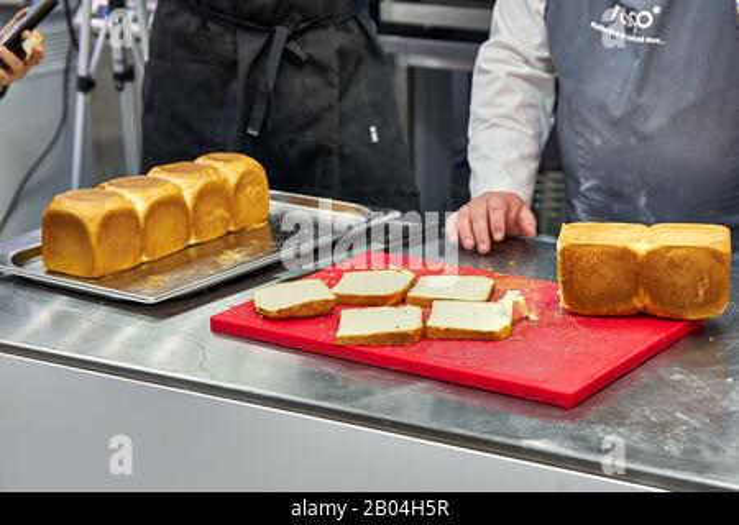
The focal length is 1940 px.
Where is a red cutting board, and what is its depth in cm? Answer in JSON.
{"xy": [486, 365], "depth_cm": 211.1}
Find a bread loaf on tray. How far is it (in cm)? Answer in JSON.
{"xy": [153, 215], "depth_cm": 250.3}
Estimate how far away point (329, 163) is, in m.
3.260
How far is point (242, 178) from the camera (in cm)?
265.7
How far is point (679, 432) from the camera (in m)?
1.988
